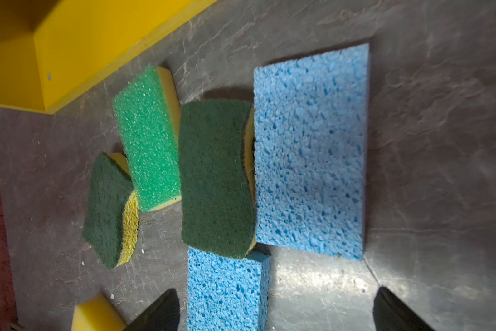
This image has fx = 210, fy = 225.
**Does the green-topped sponge at [109, 232] fail to be farther from the lens than the green sponge at [218, 122]?**
no

**Suppose a robot labels objects in order along a horizontal pass, and the green-topped sponge at [109, 232] gets an earlier label than the green sponge at [218, 122]. Did it start at the left or right?**
left

**Sweeping the light blue sponge at [311, 92] farther from the green-topped sponge at [109, 232]: fingers go on which side of the light blue sponge at [311, 92], left or right, in the camera view?**
left

**To crop the green-topped sponge at [109, 232] out of the photo while keeping the green sponge at [218, 122], which edge should you trim from: top or bottom?**
bottom

**At a constant speed, which of the light blue sponge at [311, 92] or the green-topped sponge at [109, 232] would the camera reach sooner if heading straight for it?**
the light blue sponge

